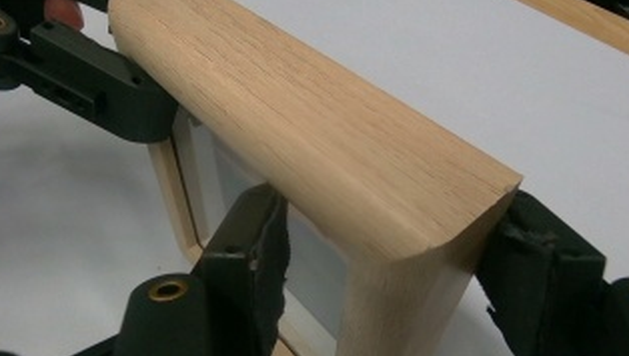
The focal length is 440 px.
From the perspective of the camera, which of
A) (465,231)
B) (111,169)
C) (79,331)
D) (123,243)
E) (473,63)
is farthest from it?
(473,63)

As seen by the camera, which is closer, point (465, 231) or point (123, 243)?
point (465, 231)

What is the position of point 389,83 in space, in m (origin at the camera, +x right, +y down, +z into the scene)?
(0.052, -0.066, 0.301)

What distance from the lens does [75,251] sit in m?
0.21

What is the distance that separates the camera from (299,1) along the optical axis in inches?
15.17

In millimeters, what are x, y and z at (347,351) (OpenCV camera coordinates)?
(7, 36, 89)

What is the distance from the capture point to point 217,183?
0.403 ft

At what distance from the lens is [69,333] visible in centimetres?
18.6

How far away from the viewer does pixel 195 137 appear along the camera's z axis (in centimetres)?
12.4

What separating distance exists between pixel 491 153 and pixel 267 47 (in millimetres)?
192

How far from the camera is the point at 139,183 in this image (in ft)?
0.80

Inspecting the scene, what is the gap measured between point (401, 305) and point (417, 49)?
0.29 meters

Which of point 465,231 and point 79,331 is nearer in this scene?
point 465,231

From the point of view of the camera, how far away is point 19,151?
26.3cm

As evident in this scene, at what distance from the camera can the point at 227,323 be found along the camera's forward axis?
0.07m

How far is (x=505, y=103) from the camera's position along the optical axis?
0.932 ft

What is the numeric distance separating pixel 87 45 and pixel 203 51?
0.05 metres

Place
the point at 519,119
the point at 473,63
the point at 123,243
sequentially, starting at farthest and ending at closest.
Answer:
the point at 473,63 > the point at 519,119 > the point at 123,243

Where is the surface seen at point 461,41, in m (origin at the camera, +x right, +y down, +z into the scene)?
(0.115, -0.107, 0.337)

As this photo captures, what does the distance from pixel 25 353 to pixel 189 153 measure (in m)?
0.12

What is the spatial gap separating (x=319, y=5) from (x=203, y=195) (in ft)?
0.93

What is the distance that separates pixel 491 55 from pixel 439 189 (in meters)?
0.29

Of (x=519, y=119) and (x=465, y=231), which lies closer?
(x=465, y=231)
